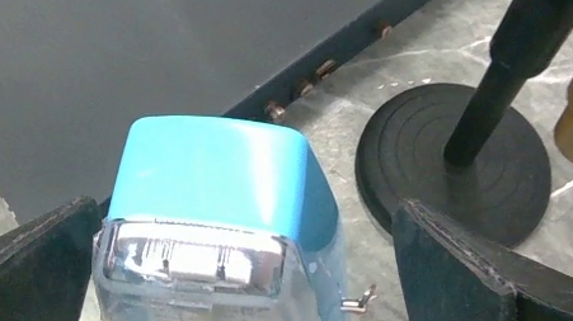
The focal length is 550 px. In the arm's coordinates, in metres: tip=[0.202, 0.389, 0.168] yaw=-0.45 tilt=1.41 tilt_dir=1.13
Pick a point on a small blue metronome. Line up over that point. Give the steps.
Small blue metronome: at (220, 174)
Spot straight below the gripper: (245, 209)
Error right in the picture ≈ -0.001 m
Error up in the picture ≈ -0.011 m (as if seen from straight overhead; perspective puts the point's pixel above the landing spot)
Picture right, in the arm's axes = (cos(yaw), sin(yaw)) = (cos(-0.45), sin(-0.45)) = (0.900, -0.435)
Picture up, in the arm's axes = (-sin(yaw), cos(yaw)) = (0.435, 0.900)
Move = error right × picture right + error up × picture up = -0.001 × (0.900, -0.435) + (-0.011) × (0.435, 0.900) = (-0.006, -0.009) m
Target = tip + move = (0.202, 0.389) + (-0.006, -0.009) = (0.196, 0.380) m
Length of the move = √((-0.006)² + (-0.009)²) = 0.011 m
Lined up to begin with (within 0.02 m)? 0.011 < 0.02, so yes
